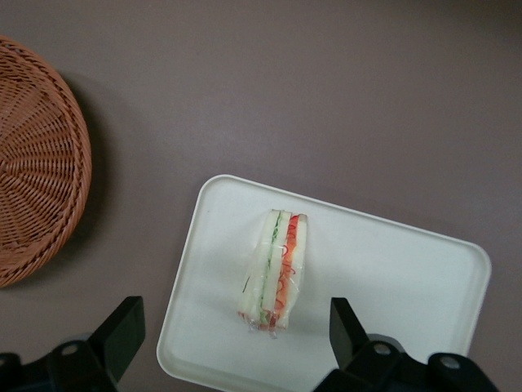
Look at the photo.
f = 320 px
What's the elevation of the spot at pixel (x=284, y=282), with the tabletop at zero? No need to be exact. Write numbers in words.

eight centimetres

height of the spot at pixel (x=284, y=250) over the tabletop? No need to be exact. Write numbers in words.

five centimetres

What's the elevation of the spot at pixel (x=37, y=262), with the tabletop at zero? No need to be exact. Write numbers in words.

five centimetres

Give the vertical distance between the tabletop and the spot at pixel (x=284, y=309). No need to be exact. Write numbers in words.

ten centimetres

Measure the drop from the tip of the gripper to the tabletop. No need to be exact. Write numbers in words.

twenty-four centimetres

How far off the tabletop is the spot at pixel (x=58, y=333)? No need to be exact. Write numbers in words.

zero centimetres

